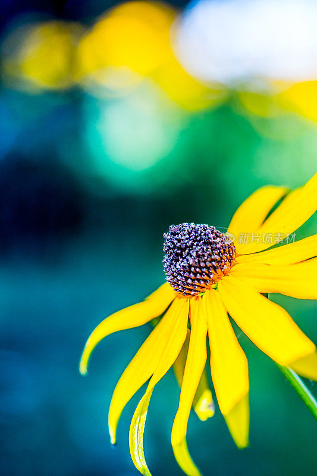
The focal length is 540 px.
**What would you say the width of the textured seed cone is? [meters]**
It's about 0.016 m across.

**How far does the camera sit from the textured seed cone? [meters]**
Estimated at 0.116 m.

